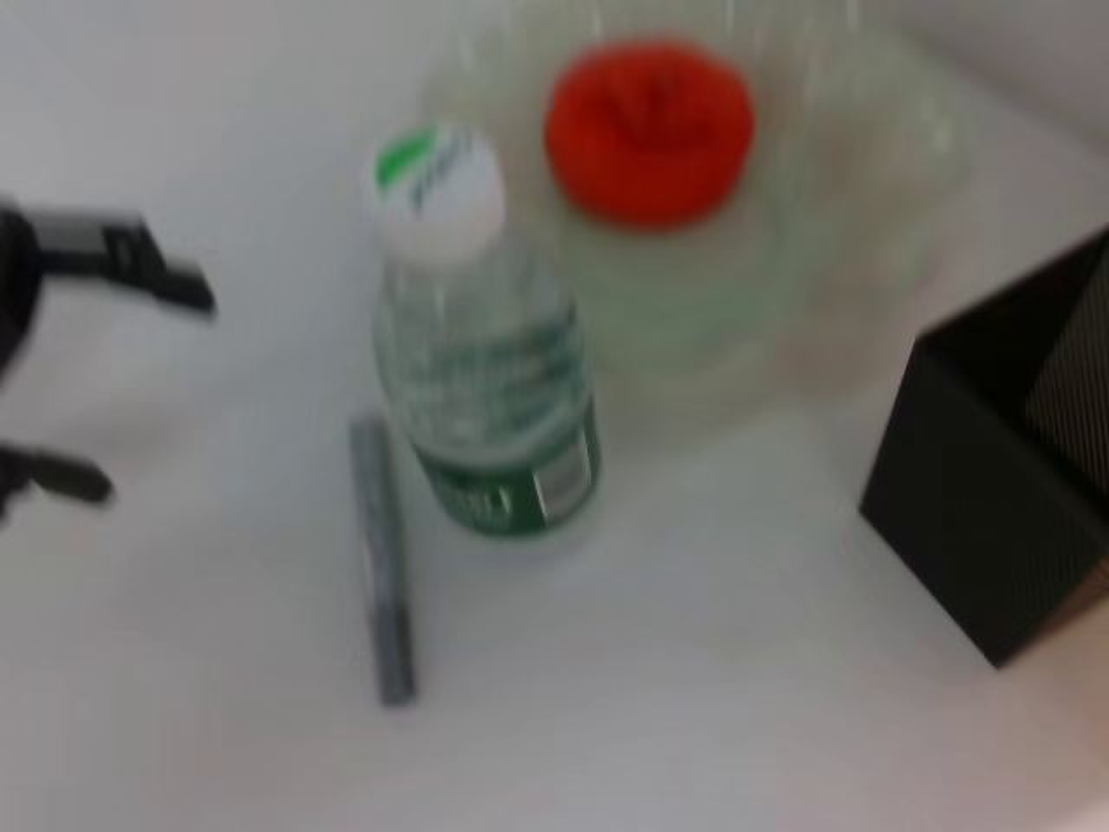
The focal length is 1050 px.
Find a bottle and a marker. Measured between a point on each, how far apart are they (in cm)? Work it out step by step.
Bottle: at (479, 345), depth ≈ 26.2 cm
Marker: at (378, 512), depth ≈ 35.3 cm
Offset in the image plane ≈ 6.5 cm
Depth offset = 35.3 - 26.2 = 9.1 cm
Distance = √(offset in the image plane² + depth offset²) = √(6.5² + 9.1²) = 11.2 cm
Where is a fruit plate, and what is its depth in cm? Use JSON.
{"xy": [860, 155], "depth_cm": 41.4}
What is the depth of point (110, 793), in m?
0.325
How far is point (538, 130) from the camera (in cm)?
44.0
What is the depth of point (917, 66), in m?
0.415
